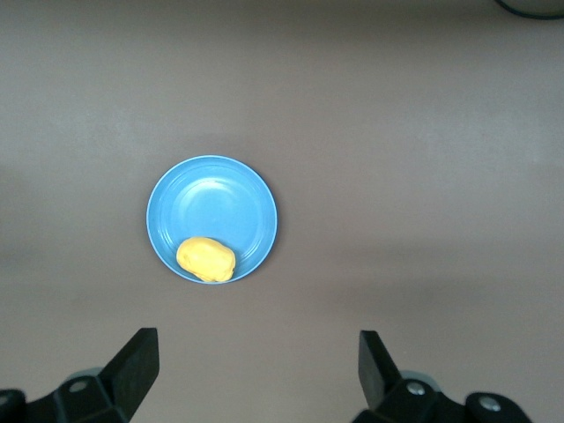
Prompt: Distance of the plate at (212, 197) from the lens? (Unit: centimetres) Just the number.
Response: 54.1

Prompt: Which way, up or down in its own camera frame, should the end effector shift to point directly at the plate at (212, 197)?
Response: up

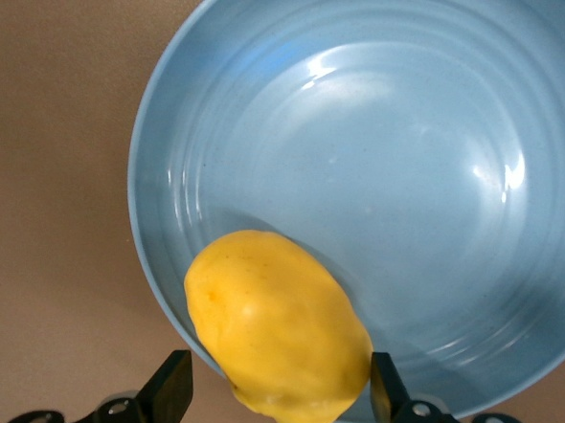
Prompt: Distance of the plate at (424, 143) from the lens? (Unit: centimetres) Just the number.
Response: 15.7

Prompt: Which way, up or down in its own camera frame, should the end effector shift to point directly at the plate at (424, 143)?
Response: up

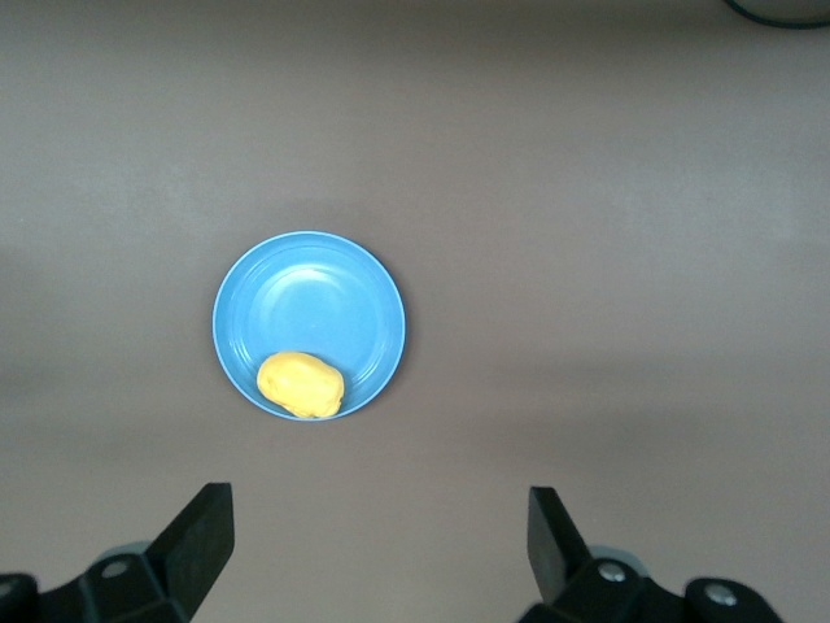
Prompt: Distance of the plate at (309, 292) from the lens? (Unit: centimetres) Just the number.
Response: 54.0

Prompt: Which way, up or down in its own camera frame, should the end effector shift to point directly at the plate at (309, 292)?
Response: up

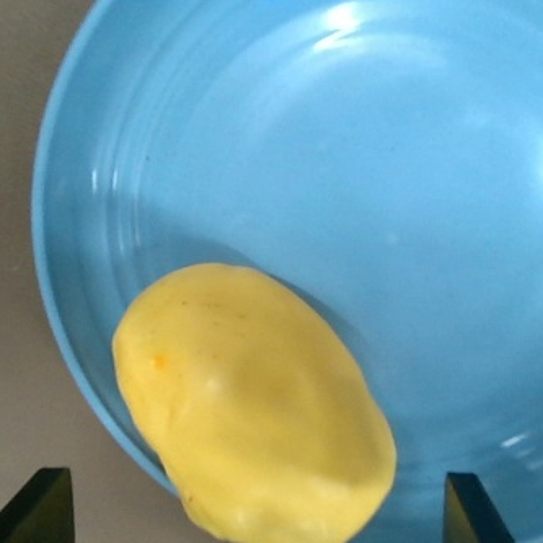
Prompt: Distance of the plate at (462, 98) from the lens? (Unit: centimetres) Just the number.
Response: 17.8

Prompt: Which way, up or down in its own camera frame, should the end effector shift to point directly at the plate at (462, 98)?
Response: up

